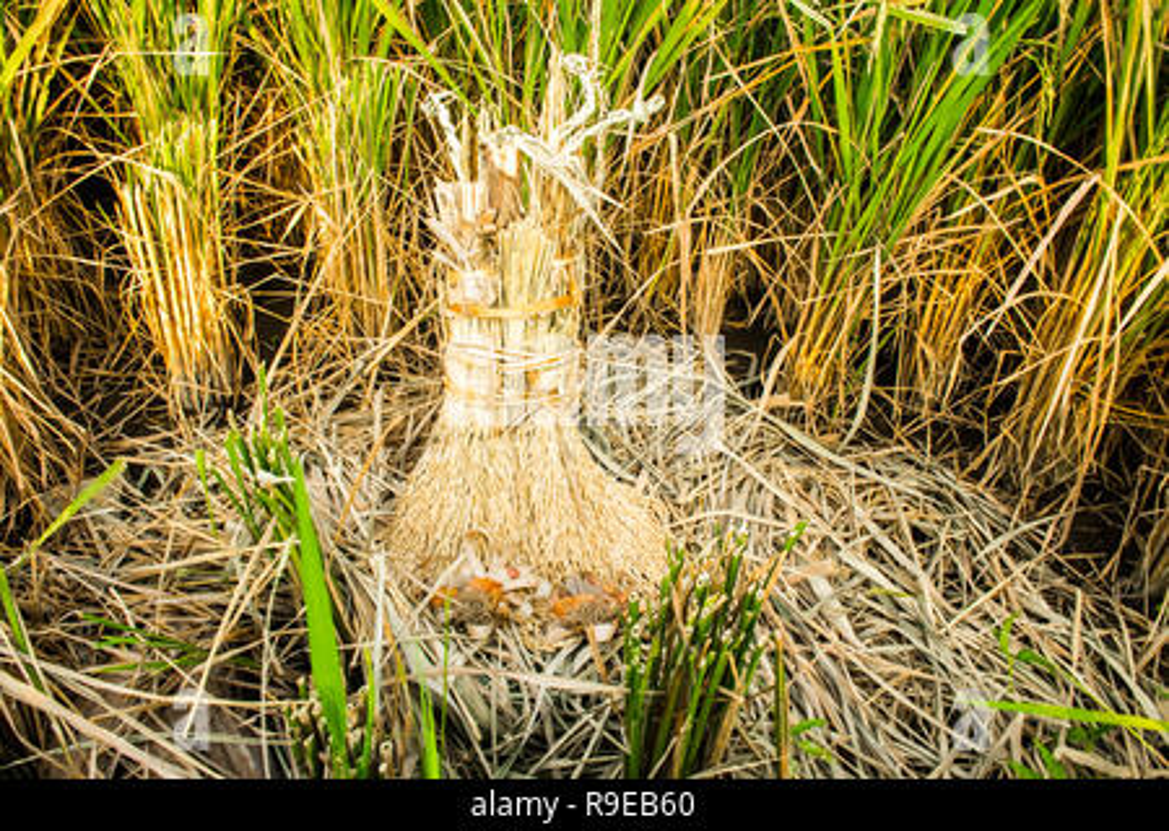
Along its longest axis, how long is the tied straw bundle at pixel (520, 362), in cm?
Roughly 45.0 cm.
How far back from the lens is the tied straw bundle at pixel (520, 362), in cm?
Roughly 91.8 cm.
